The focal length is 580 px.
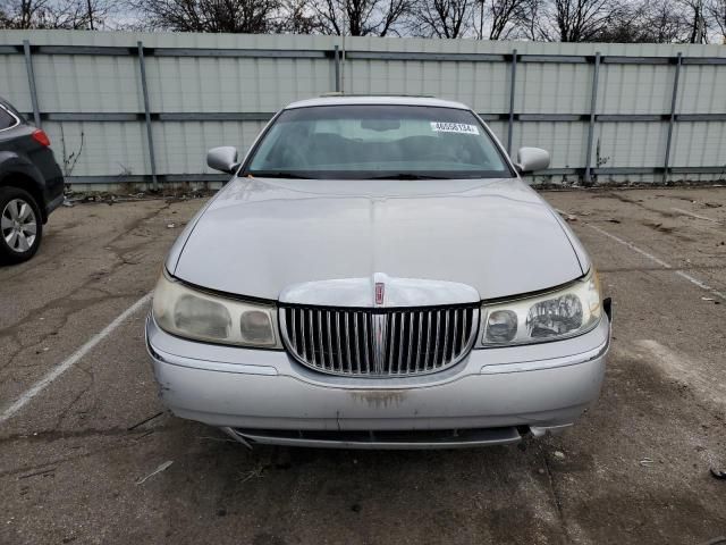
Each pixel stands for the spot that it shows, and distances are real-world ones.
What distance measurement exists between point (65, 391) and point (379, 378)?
2.13 m

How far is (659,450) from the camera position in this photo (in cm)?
263

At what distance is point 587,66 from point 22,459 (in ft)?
35.7

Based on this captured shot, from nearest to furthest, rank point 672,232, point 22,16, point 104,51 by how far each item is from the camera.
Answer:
point 672,232, point 104,51, point 22,16

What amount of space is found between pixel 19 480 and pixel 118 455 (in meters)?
0.39

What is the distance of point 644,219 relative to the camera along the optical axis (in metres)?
8.09

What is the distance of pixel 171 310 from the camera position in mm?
2115

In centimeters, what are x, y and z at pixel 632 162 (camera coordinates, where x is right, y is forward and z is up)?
(525, 1122, 213)

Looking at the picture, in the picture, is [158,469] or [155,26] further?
[155,26]

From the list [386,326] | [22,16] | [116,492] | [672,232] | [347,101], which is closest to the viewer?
[386,326]

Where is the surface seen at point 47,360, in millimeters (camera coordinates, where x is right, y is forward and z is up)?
(-1968, 3586, -548)

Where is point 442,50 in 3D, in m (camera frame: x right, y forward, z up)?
(1.42, 10.23, 3.94)

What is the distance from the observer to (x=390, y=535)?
82.8 inches

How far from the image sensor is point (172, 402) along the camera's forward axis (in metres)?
2.03

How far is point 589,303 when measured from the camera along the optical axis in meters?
2.13

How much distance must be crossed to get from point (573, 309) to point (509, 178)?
52.4 inches

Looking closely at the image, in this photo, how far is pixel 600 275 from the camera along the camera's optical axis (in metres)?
5.34

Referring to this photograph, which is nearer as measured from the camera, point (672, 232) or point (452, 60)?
point (672, 232)

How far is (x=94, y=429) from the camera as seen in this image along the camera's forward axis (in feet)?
9.20

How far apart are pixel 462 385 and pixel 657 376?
6.61 feet

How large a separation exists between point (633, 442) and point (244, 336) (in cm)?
190

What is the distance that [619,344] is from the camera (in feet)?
12.5

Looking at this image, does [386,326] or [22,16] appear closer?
[386,326]
